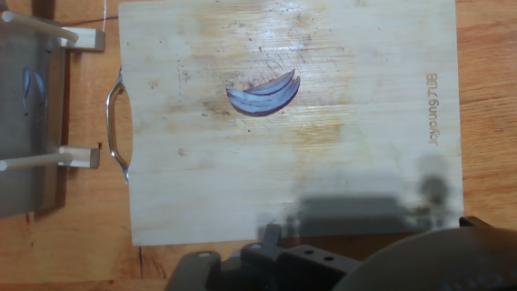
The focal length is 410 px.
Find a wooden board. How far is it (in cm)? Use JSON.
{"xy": [332, 167], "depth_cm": 40.8}
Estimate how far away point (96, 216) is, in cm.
42.5
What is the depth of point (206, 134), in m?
0.408
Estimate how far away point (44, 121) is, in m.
0.391
